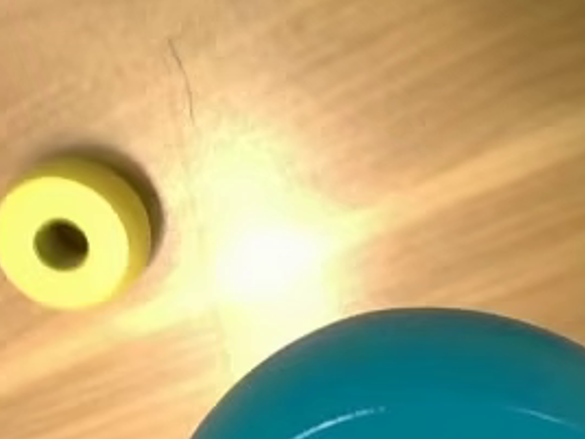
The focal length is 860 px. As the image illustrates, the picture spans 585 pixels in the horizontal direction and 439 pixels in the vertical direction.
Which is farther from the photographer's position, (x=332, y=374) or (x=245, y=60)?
(x=245, y=60)

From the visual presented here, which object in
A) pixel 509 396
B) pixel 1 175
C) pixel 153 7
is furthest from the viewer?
pixel 1 175

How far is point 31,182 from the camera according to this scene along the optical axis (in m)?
0.277

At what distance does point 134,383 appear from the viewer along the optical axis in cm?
31.6

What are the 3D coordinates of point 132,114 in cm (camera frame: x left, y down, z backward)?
(5.0, -3.4, -28.7)

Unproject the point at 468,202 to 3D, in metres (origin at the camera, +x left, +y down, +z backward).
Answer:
(-0.058, -0.006, -0.279)

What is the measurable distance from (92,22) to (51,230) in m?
0.067

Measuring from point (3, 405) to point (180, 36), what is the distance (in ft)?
0.491

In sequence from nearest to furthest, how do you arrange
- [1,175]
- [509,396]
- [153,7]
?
1. [509,396]
2. [153,7]
3. [1,175]

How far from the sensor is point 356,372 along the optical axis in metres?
0.081

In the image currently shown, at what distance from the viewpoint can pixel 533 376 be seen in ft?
0.257

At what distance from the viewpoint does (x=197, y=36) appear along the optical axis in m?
0.277

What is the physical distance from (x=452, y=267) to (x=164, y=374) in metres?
0.109

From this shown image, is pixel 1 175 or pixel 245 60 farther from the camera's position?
pixel 1 175

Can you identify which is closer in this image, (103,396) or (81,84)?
(81,84)

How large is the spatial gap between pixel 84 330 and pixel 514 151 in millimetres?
161

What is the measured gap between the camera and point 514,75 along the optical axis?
10.44 inches

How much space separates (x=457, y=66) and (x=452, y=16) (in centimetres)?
1.6

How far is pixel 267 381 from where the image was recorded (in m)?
0.087

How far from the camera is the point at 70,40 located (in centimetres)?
28.3

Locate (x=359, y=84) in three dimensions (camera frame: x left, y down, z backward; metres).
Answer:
(-0.022, -0.043, -0.273)

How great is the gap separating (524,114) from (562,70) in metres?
0.018

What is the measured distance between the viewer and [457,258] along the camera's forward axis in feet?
0.936
